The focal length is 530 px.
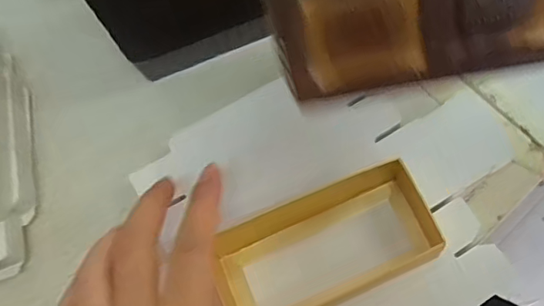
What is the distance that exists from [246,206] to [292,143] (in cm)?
4.7

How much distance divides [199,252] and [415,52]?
0.400 ft

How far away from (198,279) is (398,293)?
120 millimetres

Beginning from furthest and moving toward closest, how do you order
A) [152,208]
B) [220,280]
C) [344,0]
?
[220,280], [152,208], [344,0]

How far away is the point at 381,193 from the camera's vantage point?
1.005 feet

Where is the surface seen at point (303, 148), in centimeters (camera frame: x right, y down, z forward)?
(2.1, -0.3, 33.1)

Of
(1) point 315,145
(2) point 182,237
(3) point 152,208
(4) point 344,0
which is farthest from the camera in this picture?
(1) point 315,145

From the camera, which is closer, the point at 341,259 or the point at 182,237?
the point at 182,237

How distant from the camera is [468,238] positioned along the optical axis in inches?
11.27

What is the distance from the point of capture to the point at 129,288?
0.23 metres

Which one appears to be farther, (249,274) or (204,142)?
(204,142)

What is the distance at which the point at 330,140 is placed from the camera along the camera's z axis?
12.93 inches

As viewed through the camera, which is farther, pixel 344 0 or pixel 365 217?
pixel 365 217

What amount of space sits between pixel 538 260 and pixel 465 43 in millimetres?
917

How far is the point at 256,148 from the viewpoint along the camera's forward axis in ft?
1.09

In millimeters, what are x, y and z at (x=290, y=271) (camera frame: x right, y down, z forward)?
(11, 67, 300)

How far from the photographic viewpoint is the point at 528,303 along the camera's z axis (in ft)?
3.05

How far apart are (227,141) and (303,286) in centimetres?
10.0

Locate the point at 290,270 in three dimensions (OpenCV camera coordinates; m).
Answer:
(0.011, 0.066, 0.300)

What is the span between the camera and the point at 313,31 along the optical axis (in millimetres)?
188

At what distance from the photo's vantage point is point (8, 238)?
324 mm

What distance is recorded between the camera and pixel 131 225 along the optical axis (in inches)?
9.85

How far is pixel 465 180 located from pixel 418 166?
0.097 feet
